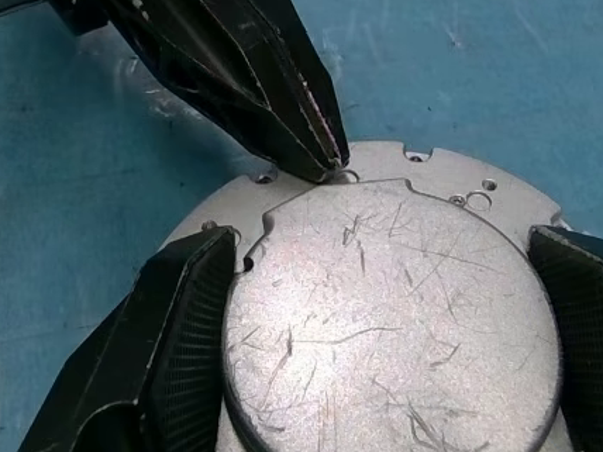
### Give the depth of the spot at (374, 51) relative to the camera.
Approx. 20.5 centimeters

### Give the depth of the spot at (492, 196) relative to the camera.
Approx. 10.9 centimeters

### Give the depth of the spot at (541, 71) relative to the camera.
Approx. 20.5 centimeters

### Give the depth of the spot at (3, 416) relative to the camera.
Approx. 13.0 centimeters

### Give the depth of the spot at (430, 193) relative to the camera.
Approx. 10.9 centimeters

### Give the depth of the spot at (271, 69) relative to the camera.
Approx. 10.9 centimeters

